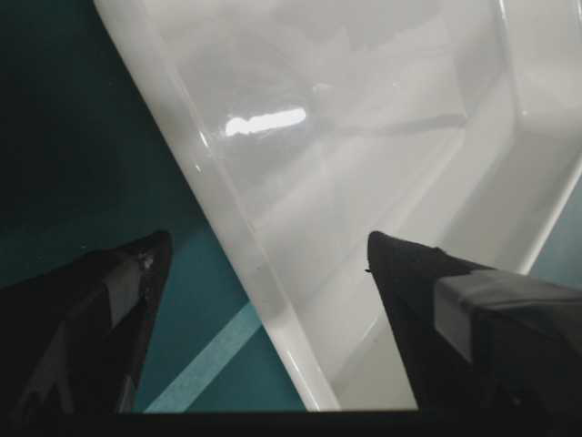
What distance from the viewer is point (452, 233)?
286 mm

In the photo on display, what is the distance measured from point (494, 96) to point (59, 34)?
9.86 inches

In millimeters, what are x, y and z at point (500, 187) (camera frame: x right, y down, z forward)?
(119, -15, 313)

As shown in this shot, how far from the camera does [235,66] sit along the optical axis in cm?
17.8

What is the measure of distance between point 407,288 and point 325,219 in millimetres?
89

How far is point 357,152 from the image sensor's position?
0.748ft

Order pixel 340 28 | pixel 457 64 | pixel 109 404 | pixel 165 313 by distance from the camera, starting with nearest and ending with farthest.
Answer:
pixel 109 404 → pixel 165 313 → pixel 340 28 → pixel 457 64

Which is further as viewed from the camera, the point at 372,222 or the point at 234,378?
the point at 372,222

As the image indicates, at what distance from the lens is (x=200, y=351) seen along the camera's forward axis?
0.574ft

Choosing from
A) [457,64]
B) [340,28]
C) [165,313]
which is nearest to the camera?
[165,313]

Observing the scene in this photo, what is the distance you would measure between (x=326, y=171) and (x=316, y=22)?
0.175 feet

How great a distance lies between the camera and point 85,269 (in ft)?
0.37

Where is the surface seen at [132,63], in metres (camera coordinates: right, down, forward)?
(-0.033, -0.034, 0.129)

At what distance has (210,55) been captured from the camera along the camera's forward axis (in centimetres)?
17.1

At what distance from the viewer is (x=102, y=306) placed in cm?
10.4

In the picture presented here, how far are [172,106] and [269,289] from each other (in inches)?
2.23

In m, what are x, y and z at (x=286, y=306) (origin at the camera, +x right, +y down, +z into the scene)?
(0.002, 0.026, 0.164)

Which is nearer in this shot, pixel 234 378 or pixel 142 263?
pixel 142 263

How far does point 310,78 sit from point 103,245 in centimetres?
9.7

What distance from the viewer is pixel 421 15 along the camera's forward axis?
258 mm

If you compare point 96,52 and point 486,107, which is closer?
point 96,52

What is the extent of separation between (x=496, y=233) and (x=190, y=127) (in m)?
0.20

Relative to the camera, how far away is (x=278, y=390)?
20.2 centimetres
